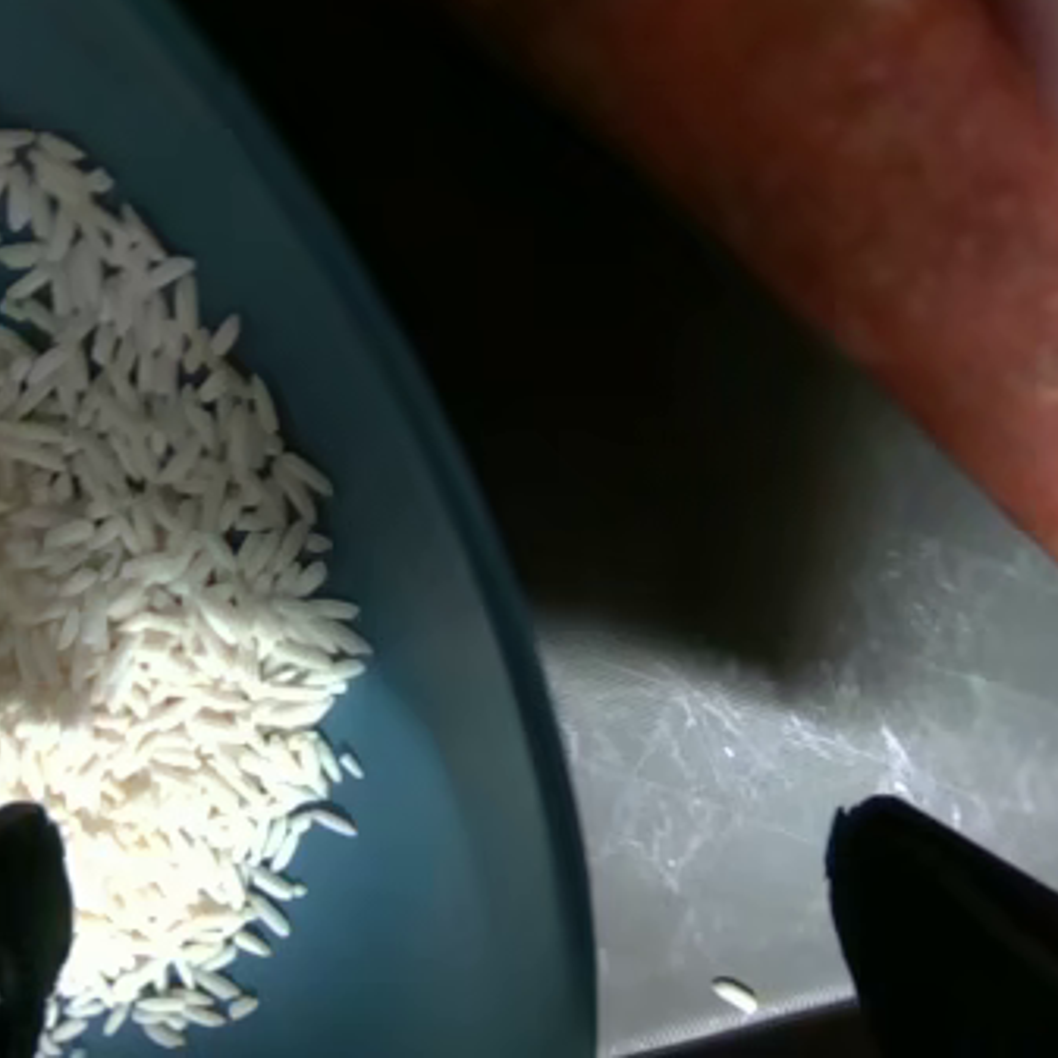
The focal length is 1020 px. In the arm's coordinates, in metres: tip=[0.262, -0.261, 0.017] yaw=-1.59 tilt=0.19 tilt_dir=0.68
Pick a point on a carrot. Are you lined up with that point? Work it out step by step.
Carrot: pixel (780, 58)
Going straight down, the gripper lands at: (451, 763)
Error right in the picture ≈ 0.024 m
Error up in the picture ≈ 0.068 m
Picture right, in the arm's axes = (cos(yaw), sin(yaw)) = (cos(-1.59), sin(-1.59)) = (-0.019, -1.000)
Picture up, in the arm's axes = (-sin(yaw), cos(yaw)) = (1.000, -0.019)
Move = error right × picture right + error up × picture up = 0.024 × (-0.019, -1.000) + 0.068 × (1.000, -0.019) = (0.068, -0.025) m
Target = tip + move = (0.262, -0.261) + (0.068, -0.025) = (0.330, -0.286) m
Distance to move = √(0.068² + (-0.025)²) = 0.072 m
Lined up (within 0.02 m)? 0.072 ≥ 0.02, so no
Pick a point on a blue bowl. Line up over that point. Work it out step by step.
Blue bowl: pixel (437, 959)
Going straight down, the gripper lands at: (451, 763)
Error right in the picture ≈ -0.001 m
Error up in the picture ≈ -0.028 m
Picture right, in the arm's axes = (cos(yaw), sin(yaw)) = (cos(-1.59), sin(-1.59)) = (-0.019, -1.000)
Picture up, in the arm's axes = (-sin(yaw), cos(yaw)) = (1.000, -0.019)
Move = error right × picture right + error up × picture up = -0.001 × (-0.019, -1.000) + (-0.028) × (1.000, -0.019) = (-0.028, 0.002) m
Target = tip + move = (0.262, -0.261) + (-0.028, 0.002) = (0.234, -0.259) m
Distance to move = √((-0.028)² + 0.002²) = 0.028 m
Lined up before the move (within 0.02 m)? 0.028 ≥ 0.02, so no
